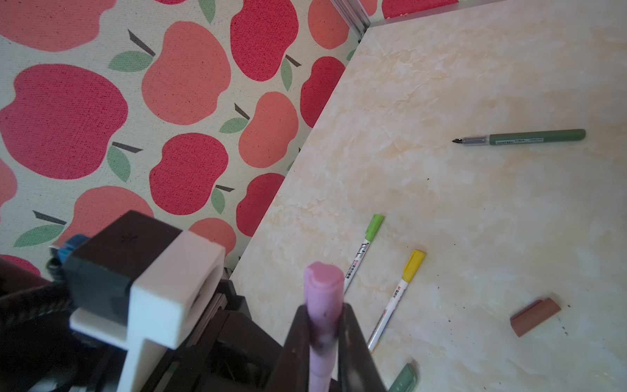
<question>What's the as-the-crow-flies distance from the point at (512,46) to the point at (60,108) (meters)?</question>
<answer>Around 0.701 meters.</answer>
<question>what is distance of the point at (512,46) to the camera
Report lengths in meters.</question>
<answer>Around 0.300 meters.</answer>
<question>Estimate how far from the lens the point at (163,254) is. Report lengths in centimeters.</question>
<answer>Around 9.7 centimeters.</answer>
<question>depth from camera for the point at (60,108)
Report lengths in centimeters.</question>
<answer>Around 39.8 centimeters.</answer>
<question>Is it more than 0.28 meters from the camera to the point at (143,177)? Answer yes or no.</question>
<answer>Yes.</answer>
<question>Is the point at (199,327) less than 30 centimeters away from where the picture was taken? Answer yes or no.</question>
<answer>Yes.</answer>
